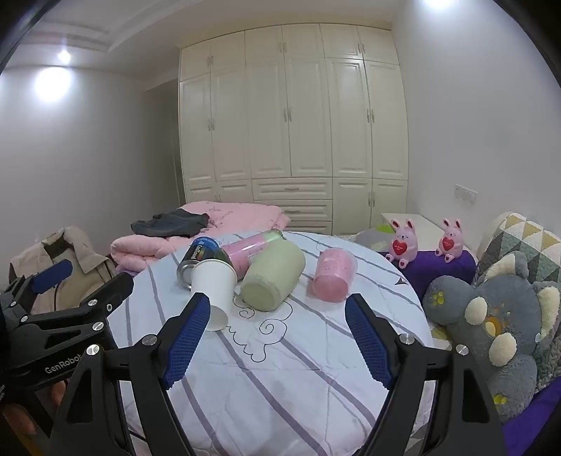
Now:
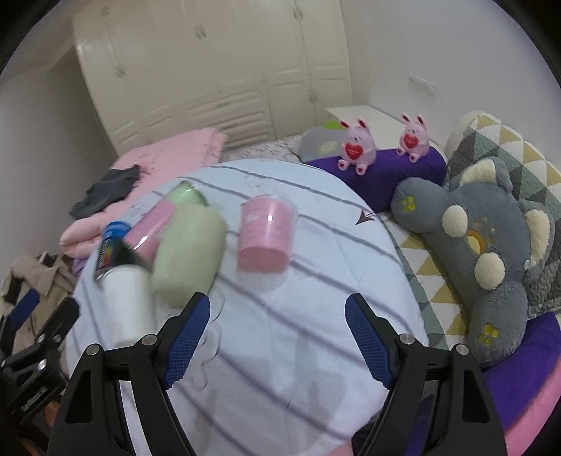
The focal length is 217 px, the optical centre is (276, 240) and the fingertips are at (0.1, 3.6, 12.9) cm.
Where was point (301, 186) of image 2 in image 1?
[358, 257]
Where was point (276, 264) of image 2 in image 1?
[339, 293]
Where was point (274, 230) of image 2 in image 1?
[343, 268]
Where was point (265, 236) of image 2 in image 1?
[337, 270]
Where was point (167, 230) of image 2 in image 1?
[258, 254]
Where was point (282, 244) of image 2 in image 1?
[346, 279]
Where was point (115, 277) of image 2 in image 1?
[213, 266]
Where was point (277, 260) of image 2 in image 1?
[341, 290]
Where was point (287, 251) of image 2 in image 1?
[348, 284]
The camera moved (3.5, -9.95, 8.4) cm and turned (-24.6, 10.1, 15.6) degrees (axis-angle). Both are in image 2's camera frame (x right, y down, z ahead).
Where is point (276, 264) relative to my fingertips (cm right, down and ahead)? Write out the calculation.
Match in image 1: (339, 293)
Lens distortion: small
Without the rotation = (339, 293) rotated by (24.6, -10.1, -15.6) degrees = (298, 186)
Shift in y = 186 - 264 = -78 px
Pixels from centre = 186 - 240 = -54 px
Depth = (focal length × move down - pixels from centre × move ahead) / shift = (217 × (-9.95) - (-54) × 8.4) / (-78) = (-2159.15 - (-453.6)) / (-78) = -1705.55 / (-78) = 21.9 cm
Right of the camera = (x - centre x) × depth / focal length = (276 - 276) × 21.9 / 217 = 0.0 cm
Down from the camera = (y - centre y) × depth / focal length = (264 - 240) × 21.9 / 217 = 2.4 cm
From the fingertips = (right, down, depth) - fingertips = (0.0, 2.4, 21.9) - (0.1, 3.6, 12.9) = (-0.1, -1.2, 9.0) cm
Is that point where the fingertips would close? no
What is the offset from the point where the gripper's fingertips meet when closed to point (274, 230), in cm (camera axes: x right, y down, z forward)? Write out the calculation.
Match in image 1: (343, 268)
Lens distortion: small
Without the rotation = (343, 268) rotated by (24.6, -10.1, -15.6) degrees = (297, 160)
Shift in y = 160 - 230 = -70 px
Pixels from centre = 160 - 240 = -80 px
Depth = (focal length × move down - pixels from centre × move ahead) / shift = (217 × (-9.95) - (-80) × 8.4) / (-70) = (-2159.15 - (-672)) / (-70) = -1487.15 / (-70) = 21.2 cm
Right of the camera = (x - centre x) × depth / focal length = (274 - 276) × 21.2 / 217 = -0.2 cm
Down from the camera = (y - centre y) × depth / focal length = (230 - 240) × 21.2 / 217 = -1.0 cm
From the fingertips = (right, down, depth) - fingertips = (-0.2, -1.0, 21.2) - (0.1, 3.6, 12.9) = (-0.3, -4.6, 8.3) cm
Is that point where the fingertips would close? no
